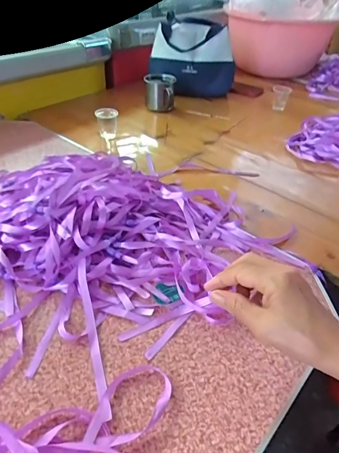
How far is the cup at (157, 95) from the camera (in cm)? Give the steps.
Endpoints: (159, 74), (159, 112)
True size ~ 10.3 cm
Size in pixels = 112 - 74 = 38 px
Focal length ~ 350 px
Depth = focal length * true size / size in pixels = 350 * 10.3 / 38 = 94.9 cm
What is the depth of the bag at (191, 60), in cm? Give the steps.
Endpoints: (148, 61), (234, 62)
True size ~ 25.4 cm
Size in pixels = sqrt((234 - 148)**2 + (62 - 61)**2) = 86 px
Depth = focal length * true size / size in pixels = 350 * 25.4 / 86 = 103.4 cm
